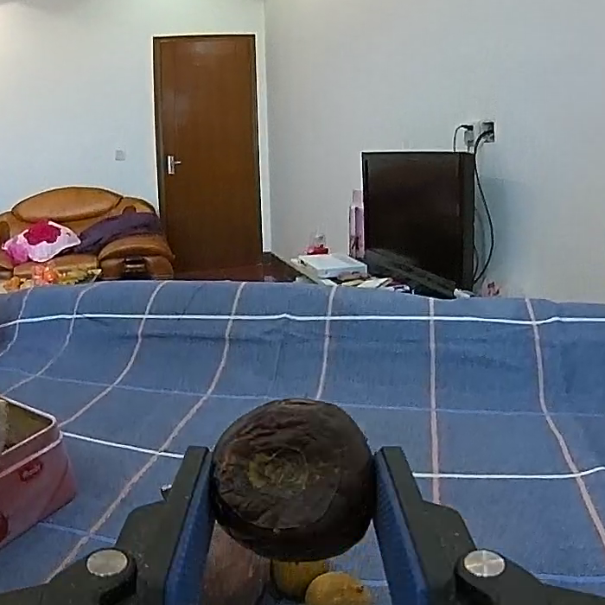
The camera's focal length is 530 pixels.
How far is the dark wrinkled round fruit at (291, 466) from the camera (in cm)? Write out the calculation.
True size ≈ 3.6 cm
Opposite edges: (287, 399), (299, 563)
Size in the image = √((299 − 287)² + (563 − 399)²) = 164 px
Depth = focal length × true size / size in the image = 530 × 3.6 / 164 = 11.6 cm
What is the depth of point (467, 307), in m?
0.44
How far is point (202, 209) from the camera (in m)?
4.40
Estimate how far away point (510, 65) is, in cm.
141.4
